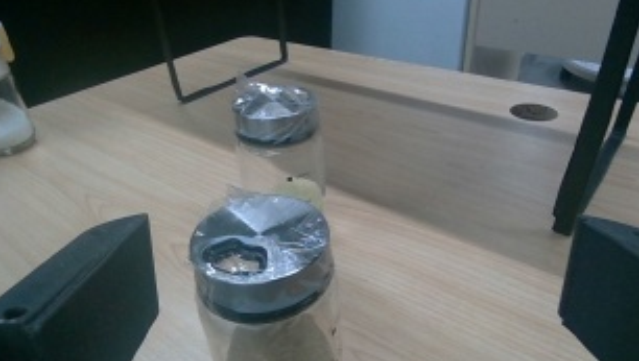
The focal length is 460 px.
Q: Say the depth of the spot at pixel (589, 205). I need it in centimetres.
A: 39.5
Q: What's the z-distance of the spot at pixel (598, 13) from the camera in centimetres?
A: 141.2
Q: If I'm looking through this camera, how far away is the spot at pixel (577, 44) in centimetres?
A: 149.5
